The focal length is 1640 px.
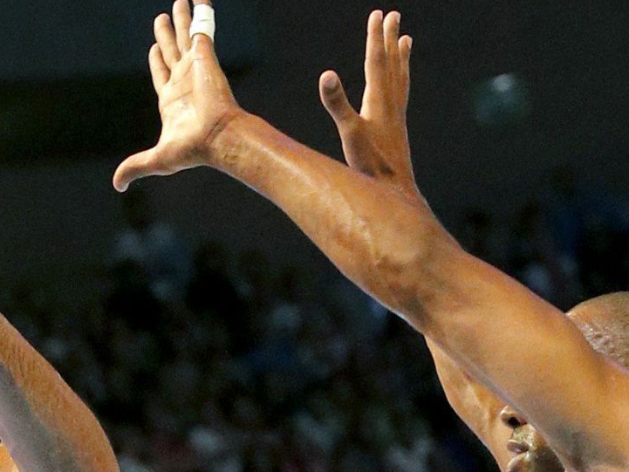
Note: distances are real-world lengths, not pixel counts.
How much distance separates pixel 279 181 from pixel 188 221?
10.5 m

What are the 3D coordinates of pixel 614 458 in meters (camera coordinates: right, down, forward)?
(0.48, 0.36, 2.69)

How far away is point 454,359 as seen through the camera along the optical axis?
2.82 metres

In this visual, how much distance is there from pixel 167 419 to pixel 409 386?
2.04 meters

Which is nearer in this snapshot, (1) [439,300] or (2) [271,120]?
(1) [439,300]

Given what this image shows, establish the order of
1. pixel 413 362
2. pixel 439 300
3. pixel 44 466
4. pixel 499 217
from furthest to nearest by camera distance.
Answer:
1. pixel 499 217
2. pixel 413 362
3. pixel 44 466
4. pixel 439 300

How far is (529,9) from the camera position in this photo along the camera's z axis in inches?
560

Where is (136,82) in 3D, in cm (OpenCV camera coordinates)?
(-134, -116, 1229)

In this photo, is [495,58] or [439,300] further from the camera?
[495,58]

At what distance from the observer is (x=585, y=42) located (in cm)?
1424

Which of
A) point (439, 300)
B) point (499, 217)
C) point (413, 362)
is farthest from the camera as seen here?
point (499, 217)

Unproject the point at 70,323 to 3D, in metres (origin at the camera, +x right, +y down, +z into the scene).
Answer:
(-1.63, 0.58, 10.84)

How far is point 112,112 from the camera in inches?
498

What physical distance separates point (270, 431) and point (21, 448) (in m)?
6.97

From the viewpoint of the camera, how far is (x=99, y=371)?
33.9 ft

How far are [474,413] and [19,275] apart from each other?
949cm

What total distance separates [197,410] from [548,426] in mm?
7683

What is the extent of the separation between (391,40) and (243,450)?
21.8 feet

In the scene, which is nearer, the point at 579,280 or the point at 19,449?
the point at 19,449

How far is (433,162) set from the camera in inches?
552

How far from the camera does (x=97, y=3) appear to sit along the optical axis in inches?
476

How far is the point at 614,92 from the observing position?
14246 mm

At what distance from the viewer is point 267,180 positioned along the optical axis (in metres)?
2.92
